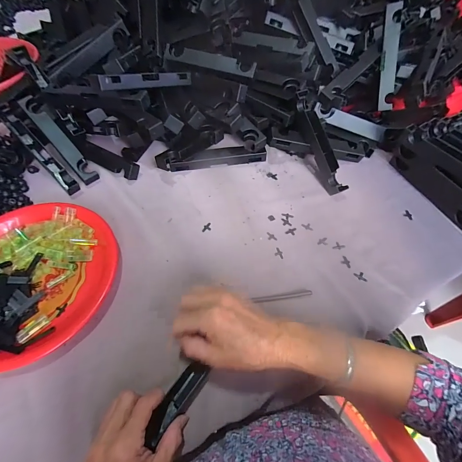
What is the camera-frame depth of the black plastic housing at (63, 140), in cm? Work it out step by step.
Edges: (25, 97), (95, 180)
Actual size parallel to the image plane ≈ 21.2 cm
Size in pixels = √((95 − 25)² + (180 − 97)²) = 109 px
Focal length ≈ 280 px
Depth = focal length × actual size / size in pixels = 280 × 21.2 / 109 = 54.5 cm
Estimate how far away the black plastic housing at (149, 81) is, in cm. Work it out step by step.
Edges: (98, 83), (191, 79)
Actual size parallel to the image plane ≈ 17.1 cm
Size in pixels = √((191 − 98)² + (83 − 79)²) = 93 px
Depth = focal length × actual size / size in pixels = 280 × 17.1 / 93 = 51.5 cm
